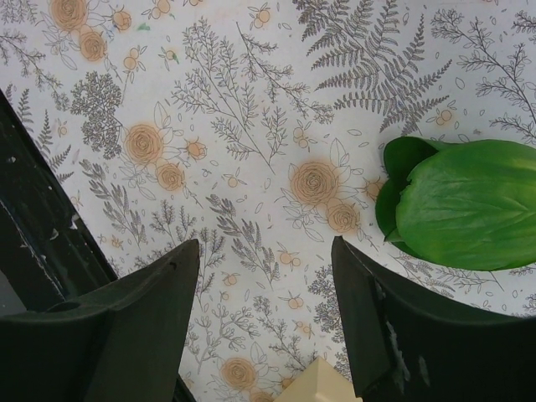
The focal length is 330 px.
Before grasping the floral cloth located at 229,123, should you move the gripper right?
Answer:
no
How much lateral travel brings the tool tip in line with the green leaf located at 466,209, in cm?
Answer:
13.5 cm right
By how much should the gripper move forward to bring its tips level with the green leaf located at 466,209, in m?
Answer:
0.059 m
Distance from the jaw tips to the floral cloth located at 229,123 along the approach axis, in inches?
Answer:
6.9 in
